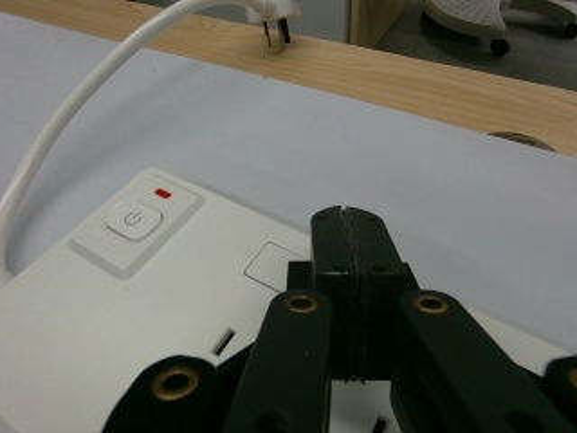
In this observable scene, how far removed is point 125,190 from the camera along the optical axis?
0.144 meters

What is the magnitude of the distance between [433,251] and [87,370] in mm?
118

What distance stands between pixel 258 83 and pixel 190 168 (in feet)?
0.249

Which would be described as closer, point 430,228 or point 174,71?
point 430,228

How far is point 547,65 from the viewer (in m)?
1.324

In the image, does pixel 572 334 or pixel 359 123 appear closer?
pixel 572 334

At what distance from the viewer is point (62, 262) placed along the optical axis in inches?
4.91

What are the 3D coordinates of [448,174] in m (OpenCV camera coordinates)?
(0.072, -0.019, 0.173)

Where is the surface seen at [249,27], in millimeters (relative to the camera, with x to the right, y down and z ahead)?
(-31, -155, 322)

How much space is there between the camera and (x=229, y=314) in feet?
0.356

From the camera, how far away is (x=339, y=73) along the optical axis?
272mm

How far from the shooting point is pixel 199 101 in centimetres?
22.2

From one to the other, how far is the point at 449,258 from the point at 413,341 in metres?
0.090

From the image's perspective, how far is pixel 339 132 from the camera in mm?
197

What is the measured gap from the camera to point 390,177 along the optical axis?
0.569ft

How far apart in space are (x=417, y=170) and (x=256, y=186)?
73 millimetres

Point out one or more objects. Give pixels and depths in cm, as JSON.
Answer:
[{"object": "power button", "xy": [134, 221], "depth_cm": 13.2}, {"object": "strip", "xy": [92, 307], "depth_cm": 11.4}]

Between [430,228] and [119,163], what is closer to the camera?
[430,228]
